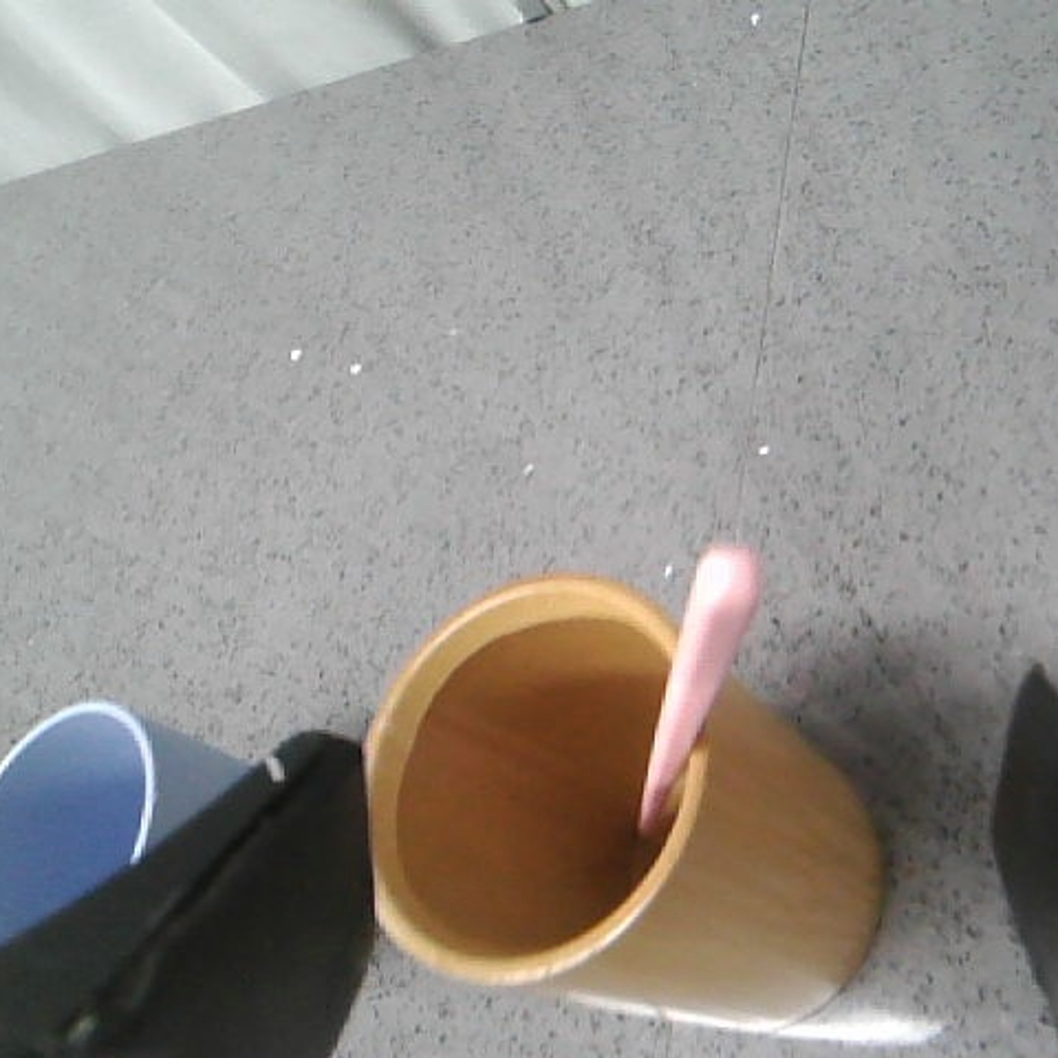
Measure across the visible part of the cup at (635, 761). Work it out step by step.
True size ≈ 7.6 cm
Edges: (591, 1001), (663, 613)
Apparent size = √((663 - 591)² + (1001 - 613)²) = 395 px
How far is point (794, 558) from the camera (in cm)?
36.5
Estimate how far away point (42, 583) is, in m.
0.545
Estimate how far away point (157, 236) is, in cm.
65.2
